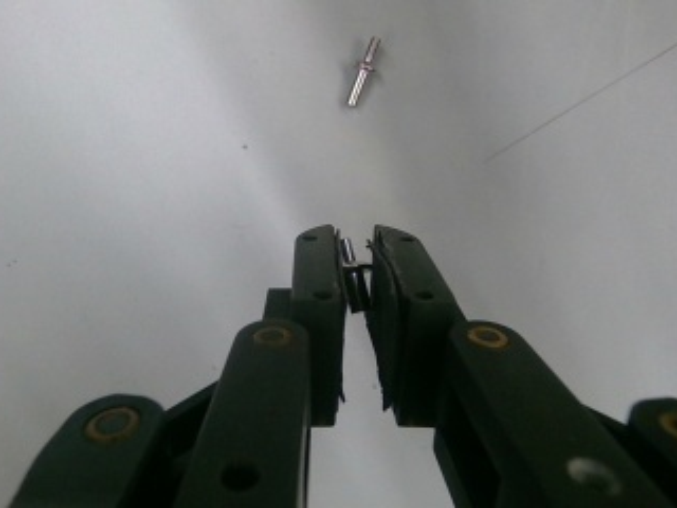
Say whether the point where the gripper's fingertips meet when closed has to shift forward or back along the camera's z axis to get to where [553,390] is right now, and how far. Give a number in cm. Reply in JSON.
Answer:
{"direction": "back", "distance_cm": 5.1}

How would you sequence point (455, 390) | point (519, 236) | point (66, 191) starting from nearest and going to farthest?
point (455, 390)
point (66, 191)
point (519, 236)

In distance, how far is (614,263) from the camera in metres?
0.17

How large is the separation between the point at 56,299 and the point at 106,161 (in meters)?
0.05

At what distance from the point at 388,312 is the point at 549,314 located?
0.349 feet

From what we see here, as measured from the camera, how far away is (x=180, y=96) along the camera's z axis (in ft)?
0.46

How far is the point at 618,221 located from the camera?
16.6 centimetres

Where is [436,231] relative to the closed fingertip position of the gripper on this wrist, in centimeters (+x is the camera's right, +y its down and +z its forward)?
(3.0, -1.4, 4.5)

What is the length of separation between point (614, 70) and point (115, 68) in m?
0.16

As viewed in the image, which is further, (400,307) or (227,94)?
(227,94)

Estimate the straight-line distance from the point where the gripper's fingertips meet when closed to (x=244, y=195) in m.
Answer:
0.05

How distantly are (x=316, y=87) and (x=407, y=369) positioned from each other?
99 millimetres

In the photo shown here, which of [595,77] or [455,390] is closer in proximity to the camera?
[455,390]

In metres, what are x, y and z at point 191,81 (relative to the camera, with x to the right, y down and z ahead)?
(-0.045, -0.053, 0.139)

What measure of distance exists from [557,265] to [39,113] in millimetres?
177

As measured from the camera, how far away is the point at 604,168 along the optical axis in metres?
0.16

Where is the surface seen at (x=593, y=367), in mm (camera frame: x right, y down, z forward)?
(94, 42, 174)

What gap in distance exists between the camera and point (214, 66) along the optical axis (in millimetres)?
139

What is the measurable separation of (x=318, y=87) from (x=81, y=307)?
0.342ft

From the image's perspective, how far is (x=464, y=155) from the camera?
0.508 ft

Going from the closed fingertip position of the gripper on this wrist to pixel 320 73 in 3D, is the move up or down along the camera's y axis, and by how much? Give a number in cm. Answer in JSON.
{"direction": "up", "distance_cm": 6.3}

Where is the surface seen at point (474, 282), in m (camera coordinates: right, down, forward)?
(0.047, 0.010, 0.163)

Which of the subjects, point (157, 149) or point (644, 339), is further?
point (644, 339)

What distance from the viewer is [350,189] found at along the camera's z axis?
0.15 m

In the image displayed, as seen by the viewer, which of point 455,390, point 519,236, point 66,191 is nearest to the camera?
point 455,390

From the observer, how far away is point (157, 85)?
0.452 ft

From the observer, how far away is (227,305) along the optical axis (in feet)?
0.50
